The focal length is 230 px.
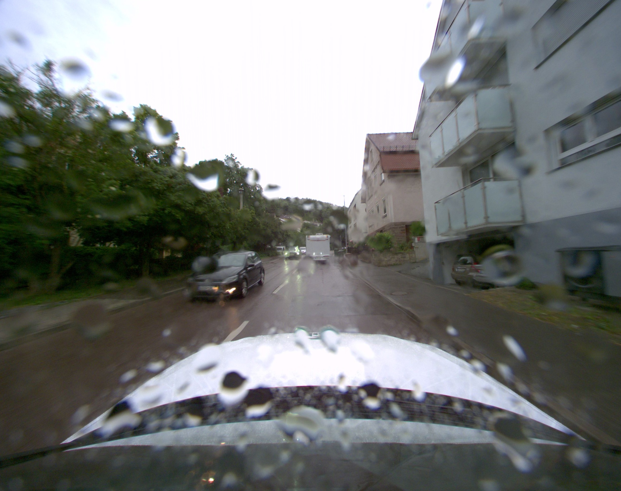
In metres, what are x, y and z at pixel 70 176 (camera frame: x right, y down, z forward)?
(-7.49, -2.05, 7.12)

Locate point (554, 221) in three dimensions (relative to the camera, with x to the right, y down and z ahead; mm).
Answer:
(5936, -549, 5763)

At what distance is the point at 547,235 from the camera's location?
19.5 ft

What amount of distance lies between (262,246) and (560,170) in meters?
31.6

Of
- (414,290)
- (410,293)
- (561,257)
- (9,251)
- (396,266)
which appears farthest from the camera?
(396,266)

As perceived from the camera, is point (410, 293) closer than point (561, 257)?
No

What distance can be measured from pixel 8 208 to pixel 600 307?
1364cm

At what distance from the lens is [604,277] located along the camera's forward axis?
4.11 metres

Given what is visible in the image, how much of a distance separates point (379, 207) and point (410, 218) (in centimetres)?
361

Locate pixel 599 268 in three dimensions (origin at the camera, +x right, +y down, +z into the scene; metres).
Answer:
(5.12, 0.44, 4.18)

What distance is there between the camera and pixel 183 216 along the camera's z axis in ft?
31.7

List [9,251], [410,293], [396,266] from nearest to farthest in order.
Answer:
[410,293] < [9,251] < [396,266]

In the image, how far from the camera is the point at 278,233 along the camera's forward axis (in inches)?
1333

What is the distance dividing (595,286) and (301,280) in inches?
343

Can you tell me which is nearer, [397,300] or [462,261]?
[397,300]

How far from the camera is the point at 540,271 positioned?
6.20 m

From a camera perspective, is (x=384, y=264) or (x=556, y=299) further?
(x=384, y=264)

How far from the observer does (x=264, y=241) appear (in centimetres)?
3343

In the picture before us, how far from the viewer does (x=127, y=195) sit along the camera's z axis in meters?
7.75

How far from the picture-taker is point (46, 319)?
17.1 ft

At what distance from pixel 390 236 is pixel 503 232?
26.2ft

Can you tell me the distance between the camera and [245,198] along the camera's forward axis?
1528 inches

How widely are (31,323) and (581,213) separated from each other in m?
12.1
